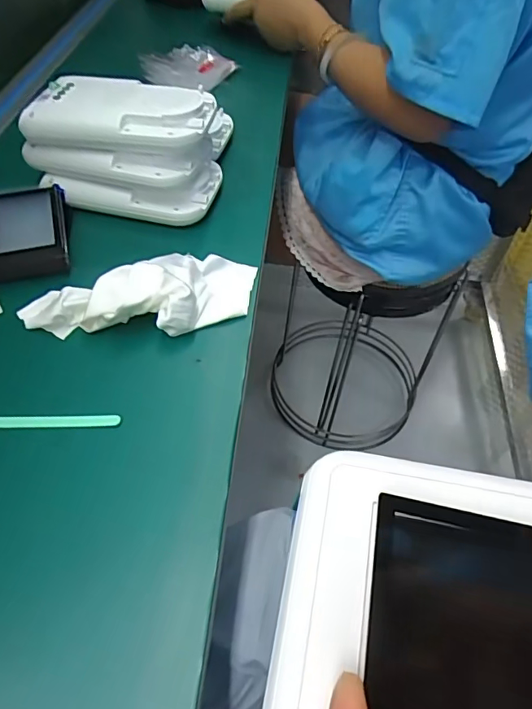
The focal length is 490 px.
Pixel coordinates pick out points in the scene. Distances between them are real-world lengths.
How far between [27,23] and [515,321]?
147.1 centimetres

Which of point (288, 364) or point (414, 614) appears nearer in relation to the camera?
point (414, 614)

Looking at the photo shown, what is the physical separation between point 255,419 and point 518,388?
62.2 cm

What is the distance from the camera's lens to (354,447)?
1.17m

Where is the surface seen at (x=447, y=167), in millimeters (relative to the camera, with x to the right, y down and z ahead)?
(244, -250, 657)

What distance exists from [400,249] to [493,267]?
0.81 meters

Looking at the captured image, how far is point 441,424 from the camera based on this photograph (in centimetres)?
138.1

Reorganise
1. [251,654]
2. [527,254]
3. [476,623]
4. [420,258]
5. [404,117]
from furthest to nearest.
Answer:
[527,254] → [420,258] → [404,117] → [251,654] → [476,623]

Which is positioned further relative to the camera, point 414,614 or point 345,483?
point 414,614

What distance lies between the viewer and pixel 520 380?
1.15m

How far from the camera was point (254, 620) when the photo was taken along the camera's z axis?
35.1 cm

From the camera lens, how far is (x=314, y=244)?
763mm

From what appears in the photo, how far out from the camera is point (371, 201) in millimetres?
669

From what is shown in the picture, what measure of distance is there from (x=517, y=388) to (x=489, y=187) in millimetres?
630

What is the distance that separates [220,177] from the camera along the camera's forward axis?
0.47 metres

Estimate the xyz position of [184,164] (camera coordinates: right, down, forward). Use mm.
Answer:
(-70, -163, 420)

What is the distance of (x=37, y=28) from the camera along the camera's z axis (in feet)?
4.17

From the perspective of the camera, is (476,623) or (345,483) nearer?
(345,483)

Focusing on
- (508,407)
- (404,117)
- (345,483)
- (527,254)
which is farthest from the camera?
(527,254)

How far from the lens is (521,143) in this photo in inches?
24.93

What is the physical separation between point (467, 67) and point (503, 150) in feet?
0.63

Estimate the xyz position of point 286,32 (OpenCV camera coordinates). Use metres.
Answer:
(0.028, -0.429, 0.654)

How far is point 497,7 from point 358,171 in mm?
242
